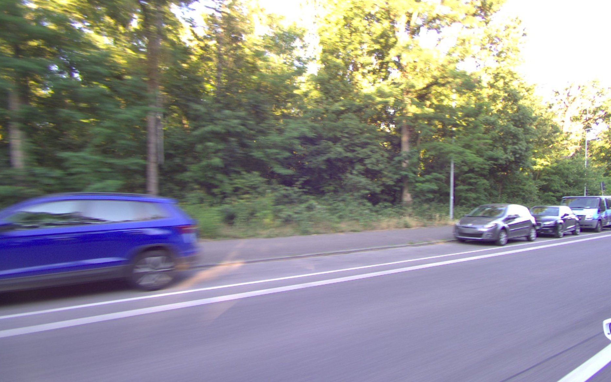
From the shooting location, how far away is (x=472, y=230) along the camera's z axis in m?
11.7

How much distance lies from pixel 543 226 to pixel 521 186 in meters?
15.1

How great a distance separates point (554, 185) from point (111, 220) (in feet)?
128

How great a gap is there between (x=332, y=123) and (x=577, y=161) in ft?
95.1

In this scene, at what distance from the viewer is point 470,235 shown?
461 inches

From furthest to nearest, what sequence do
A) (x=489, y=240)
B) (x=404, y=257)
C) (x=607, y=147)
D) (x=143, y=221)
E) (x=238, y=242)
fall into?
(x=607, y=147) > (x=489, y=240) > (x=238, y=242) > (x=404, y=257) > (x=143, y=221)

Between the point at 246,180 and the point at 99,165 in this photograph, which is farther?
the point at 246,180

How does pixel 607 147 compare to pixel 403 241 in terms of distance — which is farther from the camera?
pixel 607 147

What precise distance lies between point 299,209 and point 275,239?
13.3 ft

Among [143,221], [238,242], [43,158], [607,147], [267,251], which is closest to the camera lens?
[143,221]

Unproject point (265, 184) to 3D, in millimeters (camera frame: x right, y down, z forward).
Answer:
(-1887, -270, 15222)

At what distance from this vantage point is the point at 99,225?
511cm

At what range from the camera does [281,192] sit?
1539cm

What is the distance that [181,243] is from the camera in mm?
5701

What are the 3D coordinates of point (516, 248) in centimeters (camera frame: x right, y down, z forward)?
(637, 168, 962)

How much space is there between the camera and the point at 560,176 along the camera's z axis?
32263 mm

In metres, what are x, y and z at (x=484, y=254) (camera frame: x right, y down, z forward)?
(4.89, 1.68, 8.74)

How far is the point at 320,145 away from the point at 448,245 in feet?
36.3

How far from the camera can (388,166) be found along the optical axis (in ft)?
60.4

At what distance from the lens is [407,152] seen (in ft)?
57.3

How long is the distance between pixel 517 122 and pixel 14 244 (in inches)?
1151

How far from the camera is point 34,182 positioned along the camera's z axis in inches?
407

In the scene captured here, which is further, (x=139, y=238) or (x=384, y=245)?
(x=384, y=245)
